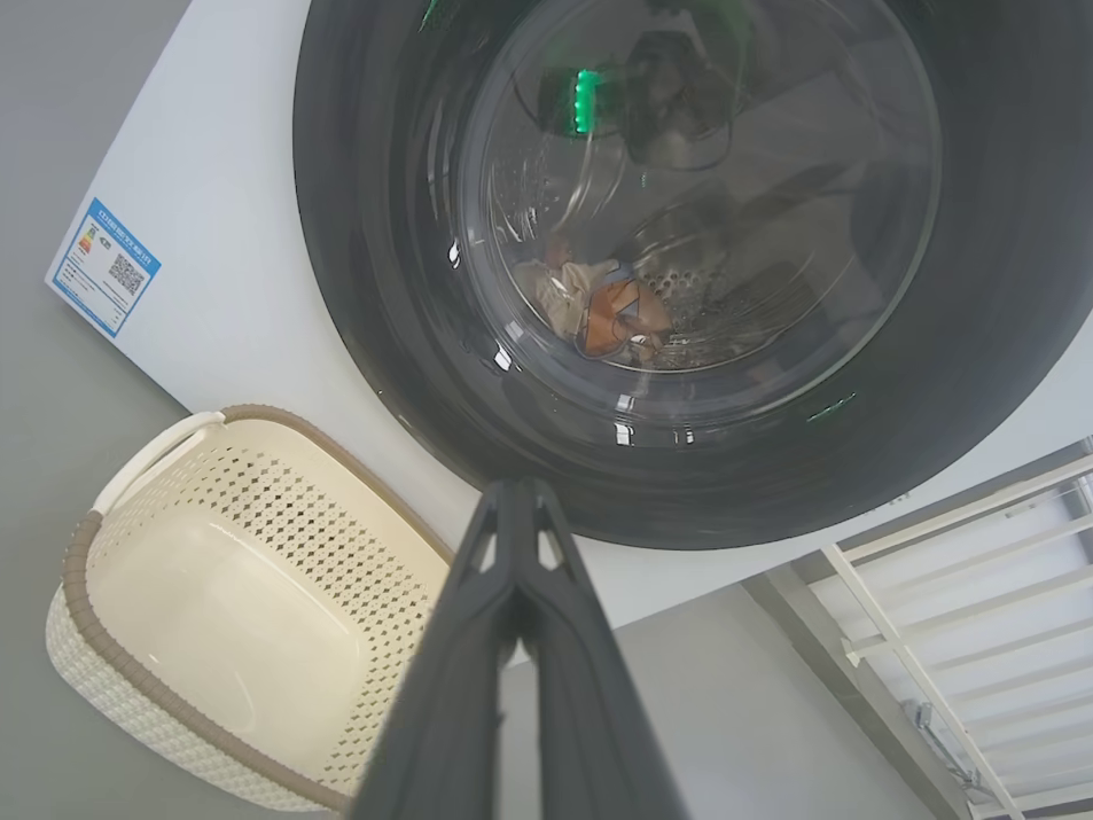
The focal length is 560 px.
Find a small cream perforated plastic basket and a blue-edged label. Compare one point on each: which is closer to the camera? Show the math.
Small cream perforated plastic basket: pixel (255, 565), depth ≈ 51.3 cm
Blue-edged label: pixel (107, 267), depth ≈ 43.9 cm
Comparison: 43.9 < 51.3
Closer: blue-edged label
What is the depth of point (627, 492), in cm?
43.0
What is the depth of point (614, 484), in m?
0.43
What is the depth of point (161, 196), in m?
0.40
